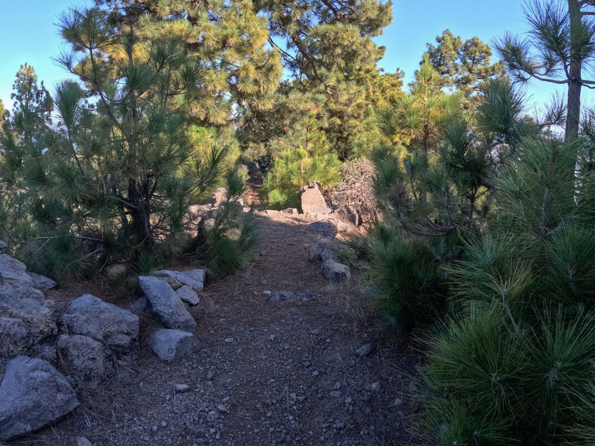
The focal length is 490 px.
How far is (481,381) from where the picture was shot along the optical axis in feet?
6.32

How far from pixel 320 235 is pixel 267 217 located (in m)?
1.68

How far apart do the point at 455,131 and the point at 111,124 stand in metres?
2.99

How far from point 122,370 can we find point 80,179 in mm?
1702

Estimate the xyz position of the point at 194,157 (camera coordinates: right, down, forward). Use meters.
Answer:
(-1.07, -0.68, 5.11)

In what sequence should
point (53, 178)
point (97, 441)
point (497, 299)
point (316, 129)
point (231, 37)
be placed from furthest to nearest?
1. point (316, 129)
2. point (231, 37)
3. point (53, 178)
4. point (97, 441)
5. point (497, 299)

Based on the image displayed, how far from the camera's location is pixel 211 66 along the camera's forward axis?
10.5m

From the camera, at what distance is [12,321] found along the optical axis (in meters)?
3.11

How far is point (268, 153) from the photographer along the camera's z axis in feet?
40.2

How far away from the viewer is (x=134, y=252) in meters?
4.81

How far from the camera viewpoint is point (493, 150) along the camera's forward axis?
12.1 feet

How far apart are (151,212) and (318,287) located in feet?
5.92

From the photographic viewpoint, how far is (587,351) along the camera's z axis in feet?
5.96

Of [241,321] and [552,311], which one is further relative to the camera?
[241,321]

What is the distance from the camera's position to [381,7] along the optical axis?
13039mm

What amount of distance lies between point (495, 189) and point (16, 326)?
10.6ft

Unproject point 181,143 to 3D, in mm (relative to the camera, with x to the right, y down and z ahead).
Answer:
(-1096, -747, 4656)

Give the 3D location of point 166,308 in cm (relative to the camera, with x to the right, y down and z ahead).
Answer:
(-102, 67, 384)

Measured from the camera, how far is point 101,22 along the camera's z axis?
4.44m

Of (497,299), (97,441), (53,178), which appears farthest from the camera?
(53,178)

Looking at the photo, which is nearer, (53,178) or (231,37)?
(53,178)

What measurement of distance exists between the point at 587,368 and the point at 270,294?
3.26 metres
